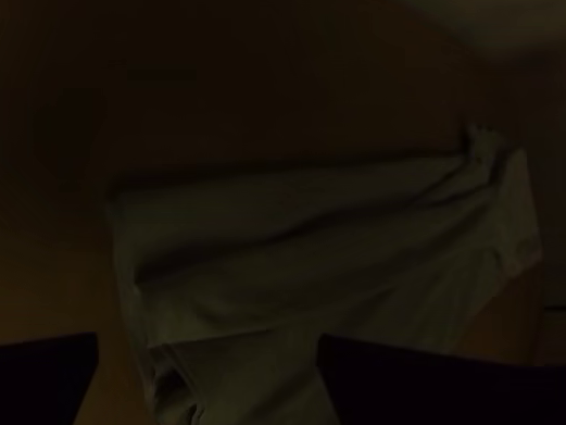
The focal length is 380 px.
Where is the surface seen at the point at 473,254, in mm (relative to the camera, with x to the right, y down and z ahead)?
(229, 44, 406)

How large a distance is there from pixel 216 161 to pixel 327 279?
10.0 centimetres

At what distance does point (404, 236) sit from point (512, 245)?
13.14 inches

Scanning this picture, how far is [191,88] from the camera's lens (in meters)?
0.203

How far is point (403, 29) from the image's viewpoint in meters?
0.408

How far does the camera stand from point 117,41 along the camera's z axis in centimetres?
17.8

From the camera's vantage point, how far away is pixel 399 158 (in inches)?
12.97

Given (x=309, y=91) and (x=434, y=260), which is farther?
(x=434, y=260)

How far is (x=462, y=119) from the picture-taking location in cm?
46.8

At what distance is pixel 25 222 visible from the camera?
0.136 m

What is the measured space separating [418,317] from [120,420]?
0.254 m

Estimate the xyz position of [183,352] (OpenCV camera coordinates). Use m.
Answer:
(-0.046, 0.067, 0.167)

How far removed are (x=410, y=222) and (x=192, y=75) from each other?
209mm

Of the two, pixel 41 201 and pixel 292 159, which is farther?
pixel 292 159

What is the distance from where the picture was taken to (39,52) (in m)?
0.149

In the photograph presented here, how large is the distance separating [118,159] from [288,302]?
12.1cm

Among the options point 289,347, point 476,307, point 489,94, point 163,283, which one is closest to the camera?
point 163,283

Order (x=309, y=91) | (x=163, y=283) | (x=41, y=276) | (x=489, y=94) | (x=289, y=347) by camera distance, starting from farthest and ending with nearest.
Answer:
1. (x=489, y=94)
2. (x=309, y=91)
3. (x=289, y=347)
4. (x=163, y=283)
5. (x=41, y=276)

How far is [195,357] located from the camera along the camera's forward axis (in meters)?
0.170

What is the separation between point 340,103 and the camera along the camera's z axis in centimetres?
28.7

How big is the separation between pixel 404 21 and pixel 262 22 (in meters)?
0.262

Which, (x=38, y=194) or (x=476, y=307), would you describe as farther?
(x=476, y=307)

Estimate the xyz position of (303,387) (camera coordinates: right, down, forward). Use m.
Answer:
(0.016, 0.106, 0.213)
